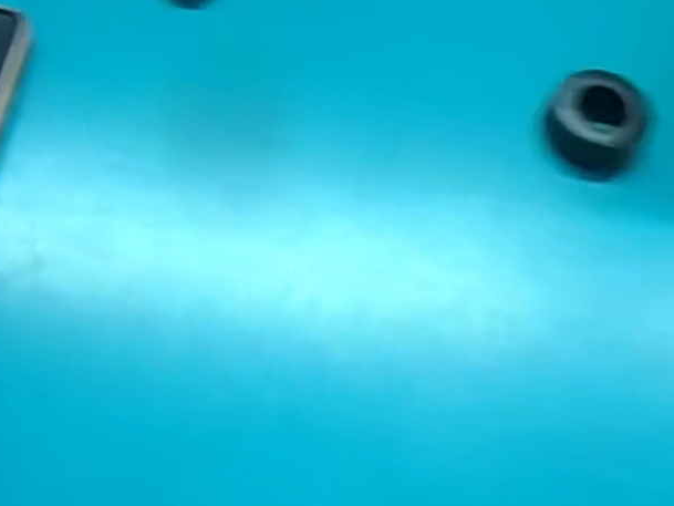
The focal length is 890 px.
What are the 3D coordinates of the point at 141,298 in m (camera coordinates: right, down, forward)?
(-0.070, 0.016, 0.313)

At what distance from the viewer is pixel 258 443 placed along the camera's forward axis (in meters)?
0.312

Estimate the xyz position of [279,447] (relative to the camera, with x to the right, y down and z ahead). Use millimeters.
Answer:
(-21, 68, 314)

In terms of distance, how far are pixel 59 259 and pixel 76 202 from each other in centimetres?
2.4

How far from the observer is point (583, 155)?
362 mm

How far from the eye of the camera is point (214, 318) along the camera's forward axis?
315 mm

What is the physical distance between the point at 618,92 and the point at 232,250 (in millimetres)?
163

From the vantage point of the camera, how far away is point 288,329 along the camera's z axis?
1.048 feet

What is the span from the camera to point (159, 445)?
304 mm

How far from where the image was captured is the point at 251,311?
0.318 meters

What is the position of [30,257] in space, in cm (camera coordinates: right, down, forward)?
(-11.0, 0.2, 30.6)

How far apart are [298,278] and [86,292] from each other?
0.077 metres

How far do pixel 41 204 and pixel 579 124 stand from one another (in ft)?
0.687

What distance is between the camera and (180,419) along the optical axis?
307mm

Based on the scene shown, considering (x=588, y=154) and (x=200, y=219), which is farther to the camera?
(x=588, y=154)

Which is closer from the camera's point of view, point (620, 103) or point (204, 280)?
point (204, 280)

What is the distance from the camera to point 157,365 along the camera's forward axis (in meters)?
0.308

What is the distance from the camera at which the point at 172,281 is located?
317mm

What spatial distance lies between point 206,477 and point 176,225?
0.299 feet

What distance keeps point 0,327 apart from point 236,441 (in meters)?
0.091

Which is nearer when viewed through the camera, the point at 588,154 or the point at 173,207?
the point at 173,207
